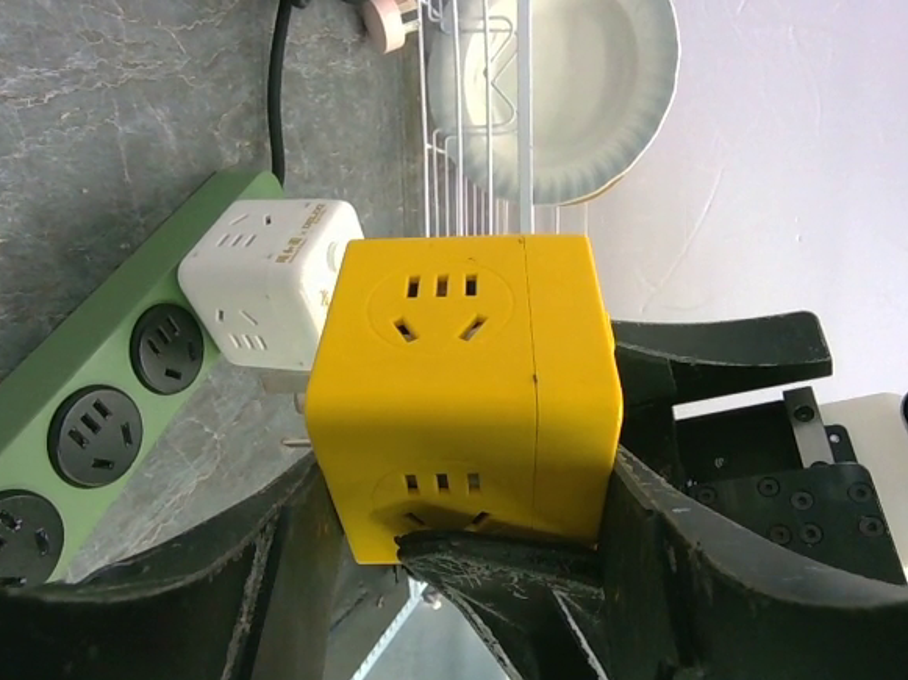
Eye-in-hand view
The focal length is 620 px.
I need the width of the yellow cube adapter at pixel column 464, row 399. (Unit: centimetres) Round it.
Close to 6 cm.
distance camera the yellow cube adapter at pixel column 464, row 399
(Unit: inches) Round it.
It's 4 in away.
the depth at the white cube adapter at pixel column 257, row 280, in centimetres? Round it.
23 cm.
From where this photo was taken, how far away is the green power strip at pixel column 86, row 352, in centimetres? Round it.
21 cm from the camera.
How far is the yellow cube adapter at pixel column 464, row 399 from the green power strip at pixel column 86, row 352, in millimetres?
Close to 172 mm.
